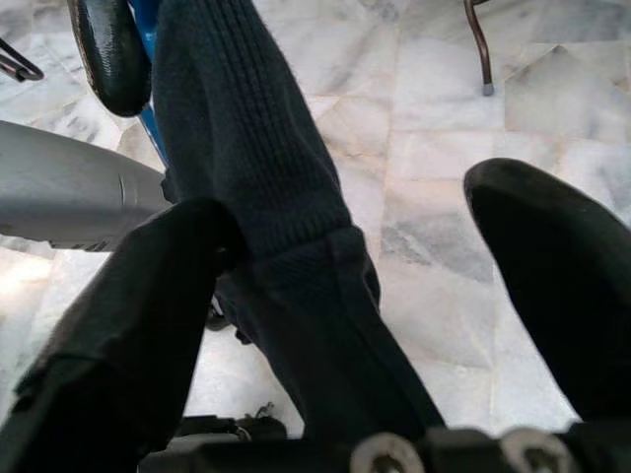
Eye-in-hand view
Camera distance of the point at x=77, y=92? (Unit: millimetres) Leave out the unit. 1139
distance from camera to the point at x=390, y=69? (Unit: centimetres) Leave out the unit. 108.3
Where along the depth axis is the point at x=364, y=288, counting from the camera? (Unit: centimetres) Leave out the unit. 8.3
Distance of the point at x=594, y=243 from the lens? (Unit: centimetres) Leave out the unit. 6.5
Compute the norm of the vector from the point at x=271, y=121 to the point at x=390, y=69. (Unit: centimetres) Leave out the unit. 110.7
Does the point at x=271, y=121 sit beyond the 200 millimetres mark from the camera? no
